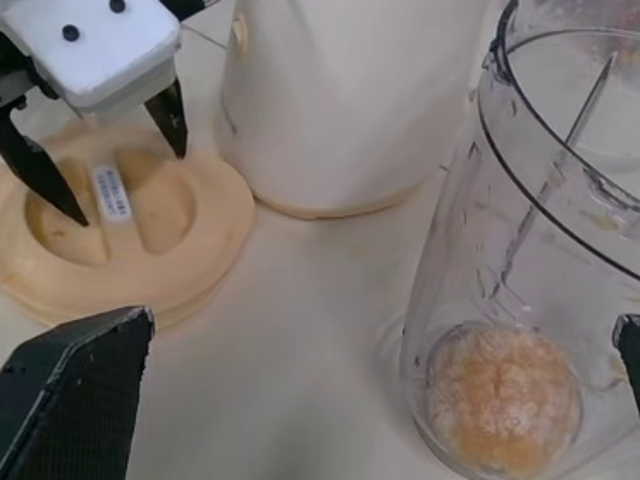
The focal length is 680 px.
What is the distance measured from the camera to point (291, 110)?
12.91 inches

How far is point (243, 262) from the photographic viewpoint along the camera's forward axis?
0.354 m

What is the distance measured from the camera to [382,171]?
36.8cm

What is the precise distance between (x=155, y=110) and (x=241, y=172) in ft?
0.175

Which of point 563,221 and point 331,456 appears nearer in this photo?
point 563,221

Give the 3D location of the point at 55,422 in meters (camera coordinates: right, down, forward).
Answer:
(-0.026, 0.018, 0.066)

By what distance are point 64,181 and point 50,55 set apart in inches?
3.80

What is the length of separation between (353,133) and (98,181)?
0.128 metres

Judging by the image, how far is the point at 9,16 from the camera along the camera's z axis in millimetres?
239

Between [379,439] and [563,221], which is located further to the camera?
[379,439]

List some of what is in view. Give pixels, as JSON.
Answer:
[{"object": "open blender jar", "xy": [625, 231]}]

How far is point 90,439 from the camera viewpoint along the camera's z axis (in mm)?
74

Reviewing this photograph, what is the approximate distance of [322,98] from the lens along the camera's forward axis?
1.062 ft

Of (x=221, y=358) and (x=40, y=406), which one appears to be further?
(x=221, y=358)

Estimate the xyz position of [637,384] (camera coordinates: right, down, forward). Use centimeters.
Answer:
(4.5, 2.1, 9.6)

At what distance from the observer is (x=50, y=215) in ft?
1.073

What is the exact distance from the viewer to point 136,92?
0.826ft

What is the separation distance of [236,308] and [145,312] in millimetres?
237
